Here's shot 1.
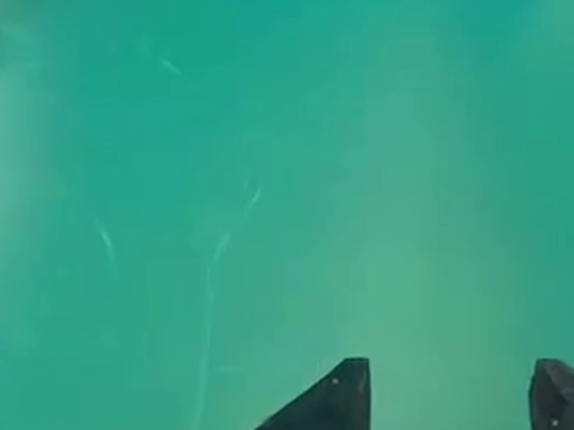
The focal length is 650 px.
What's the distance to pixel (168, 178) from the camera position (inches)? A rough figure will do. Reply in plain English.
10 inches from the camera.
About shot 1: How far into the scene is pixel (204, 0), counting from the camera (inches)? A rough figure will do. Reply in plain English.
Approximately 13 inches.
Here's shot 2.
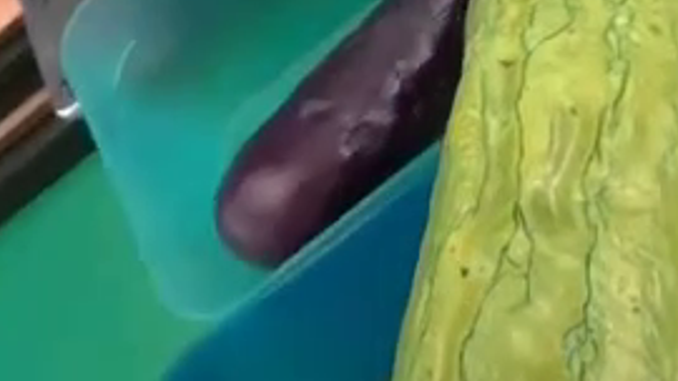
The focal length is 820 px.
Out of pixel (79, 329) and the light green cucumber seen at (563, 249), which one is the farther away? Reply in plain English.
Pixel (79, 329) is the farther one.
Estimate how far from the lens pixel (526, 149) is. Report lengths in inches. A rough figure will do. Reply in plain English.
Looks like 4 inches.
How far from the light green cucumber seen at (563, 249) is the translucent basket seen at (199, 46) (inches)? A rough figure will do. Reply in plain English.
The distance is about 9 inches.
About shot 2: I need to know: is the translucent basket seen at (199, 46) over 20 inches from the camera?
Nope
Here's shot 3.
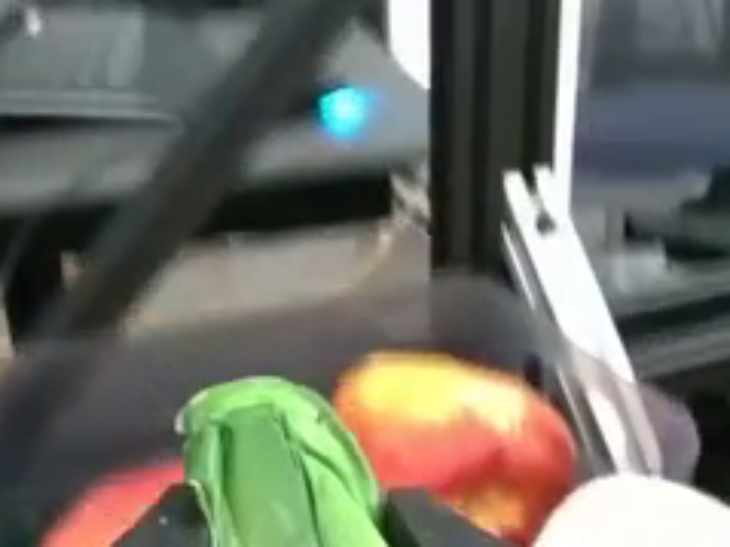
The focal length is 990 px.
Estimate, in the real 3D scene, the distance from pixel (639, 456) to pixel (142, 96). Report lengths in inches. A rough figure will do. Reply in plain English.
Estimated: 19 inches.
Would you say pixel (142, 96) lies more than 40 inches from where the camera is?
Nope
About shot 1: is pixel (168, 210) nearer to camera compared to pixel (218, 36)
Yep
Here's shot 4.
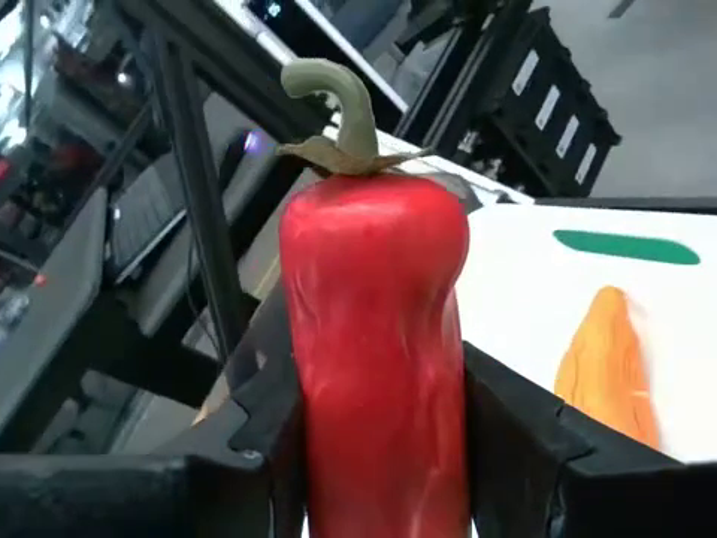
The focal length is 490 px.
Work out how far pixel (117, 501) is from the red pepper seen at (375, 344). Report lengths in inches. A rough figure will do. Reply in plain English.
Approximately 2 inches.
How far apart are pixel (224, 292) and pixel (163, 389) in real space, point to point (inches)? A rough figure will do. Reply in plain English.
Best guess: 15 inches.
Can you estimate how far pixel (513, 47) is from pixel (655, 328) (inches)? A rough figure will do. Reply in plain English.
14 inches or so.
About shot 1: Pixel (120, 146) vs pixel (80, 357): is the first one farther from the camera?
Yep
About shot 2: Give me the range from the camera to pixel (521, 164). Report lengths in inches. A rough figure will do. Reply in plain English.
4 inches.
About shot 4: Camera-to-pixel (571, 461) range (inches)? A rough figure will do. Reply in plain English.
It's 2 inches away.
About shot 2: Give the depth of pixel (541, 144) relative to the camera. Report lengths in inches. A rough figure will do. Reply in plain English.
The depth is 4 inches.
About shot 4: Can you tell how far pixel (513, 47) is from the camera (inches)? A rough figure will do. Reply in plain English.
I'd say 17 inches.
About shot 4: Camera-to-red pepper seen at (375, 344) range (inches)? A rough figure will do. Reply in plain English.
3 inches or so.
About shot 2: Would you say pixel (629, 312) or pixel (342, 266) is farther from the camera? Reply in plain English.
Pixel (342, 266), I'd say.
